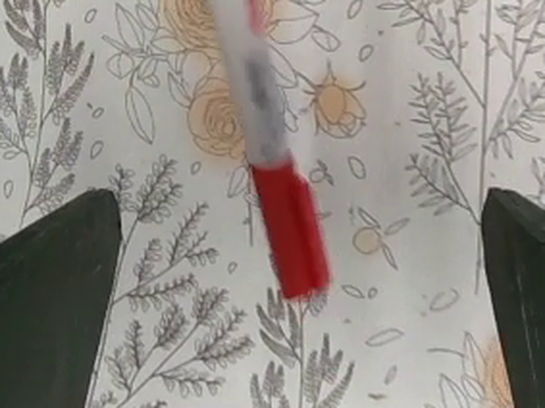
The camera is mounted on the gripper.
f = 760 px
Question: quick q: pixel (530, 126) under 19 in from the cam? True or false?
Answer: true

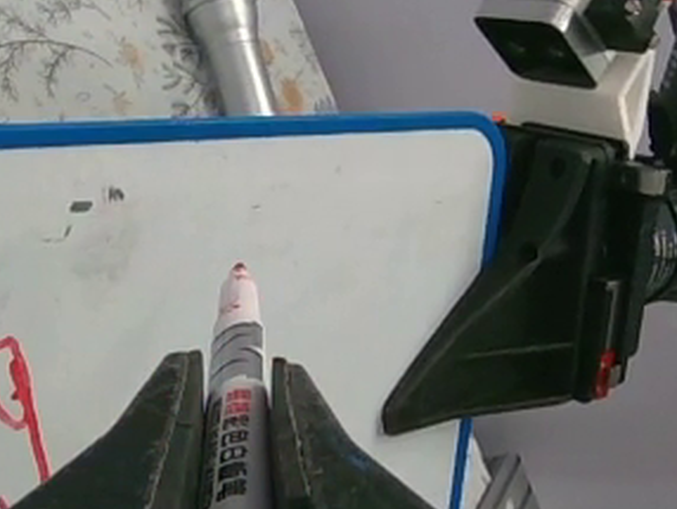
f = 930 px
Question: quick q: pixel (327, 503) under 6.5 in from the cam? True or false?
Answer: true

